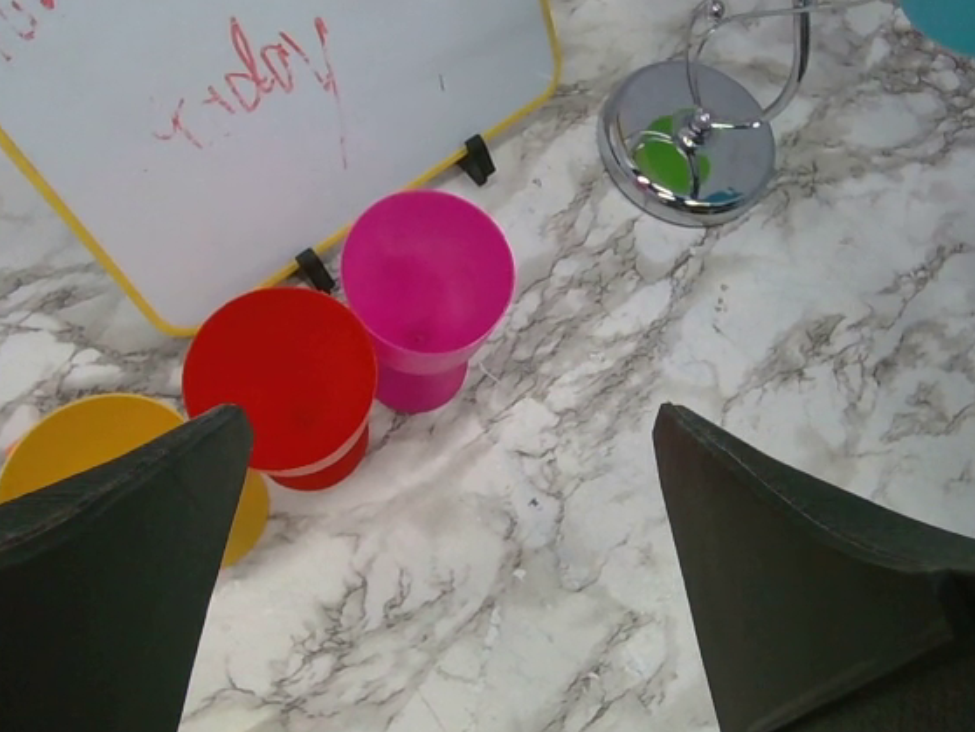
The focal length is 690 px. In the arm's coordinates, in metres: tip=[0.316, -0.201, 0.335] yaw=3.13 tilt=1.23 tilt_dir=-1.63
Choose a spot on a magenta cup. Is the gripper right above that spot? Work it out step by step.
Magenta cup: at (428, 268)
Going straight down, the gripper lands at: (400, 532)
Error right in the image ≈ 0.006 m
Error up in the image ≈ 0.140 m
Image right, in the arm's axes = (cos(yaw), sin(yaw)) = (cos(3.13), sin(3.13)) = (-1.000, 0.012)
Image up, in the arm's axes = (-sin(yaw), cos(yaw)) = (-0.012, -1.000)
Move = error right × image right + error up × image up = 0.006 × (-1.000, 0.012) + 0.140 × (-0.012, -1.000) = (-0.008, -0.140) m
New position = tip + move = (0.316, -0.201) + (-0.008, -0.140) = (0.308, -0.341) m
Distance to move = √((-0.008)² + (-0.140)²) = 0.140 m
Lined up (within 0.02 m)? 0.140 ≥ 0.02, so no
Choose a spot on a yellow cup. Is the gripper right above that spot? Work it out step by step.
Yellow cup: at (86, 434)
Going straight down, the gripper lands at: (400, 532)
Error right in the image ≈ -0.143 m
Error up in the image ≈ 0.028 m
Image right, in the arm's axes = (cos(yaw), sin(yaw)) = (cos(3.13), sin(3.13)) = (-1.000, 0.012)
Image up, in the arm's axes = (-sin(yaw), cos(yaw)) = (-0.012, -1.000)
Move = error right × image right + error up × image up = -0.143 × (-1.000, 0.012) + 0.028 × (-0.012, -1.000) = (0.143, -0.030) m
New position = tip + move = (0.316, -0.201) + (0.143, -0.030) = (0.459, -0.231) m
Distance to move = √(0.143² + (-0.030)²) = 0.146 m
Lined up (within 0.02 m)? 0.146 ≥ 0.02, so no
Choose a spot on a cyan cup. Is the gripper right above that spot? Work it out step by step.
Cyan cup: at (972, 0)
Going straight down, the gripper lands at: (400, 532)
Error right in the image ≈ 0.298 m
Error up in the image ≈ 0.272 m
Image right, in the arm's axes = (cos(yaw), sin(yaw)) = (cos(3.13), sin(3.13)) = (-1.000, 0.012)
Image up, in the arm's axes = (-sin(yaw), cos(yaw)) = (-0.012, -1.000)
Move = error right × image right + error up × image up = 0.298 × (-1.000, 0.012) + 0.272 × (-0.012, -1.000) = (-0.301, -0.268) m
New position = tip + move = (0.316, -0.201) + (-0.301, -0.268) = (0.015, -0.469) m
Distance to move = √((-0.301)² + (-0.268)²) = 0.403 m
Lined up (within 0.02 m)? 0.403 ≥ 0.02, so no
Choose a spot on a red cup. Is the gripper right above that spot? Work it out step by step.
Red cup: at (285, 352)
Going straight down, the gripper lands at: (400, 532)
Error right in the image ≈ -0.066 m
Error up in the image ≈ 0.078 m
Image right, in the arm's axes = (cos(yaw), sin(yaw)) = (cos(3.13), sin(3.13)) = (-1.000, 0.012)
Image up, in the arm's axes = (-sin(yaw), cos(yaw)) = (-0.012, -1.000)
Move = error right × image right + error up × image up = -0.066 × (-1.000, 0.012) + 0.078 × (-0.012, -1.000) = (0.065, -0.079) m
New position = tip + move = (0.316, -0.201) + (0.065, -0.079) = (0.381, -0.280) m
Distance to move = √(0.065² + (-0.079)²) = 0.102 m
Lined up (within 0.02 m)? 0.102 ≥ 0.02, so no
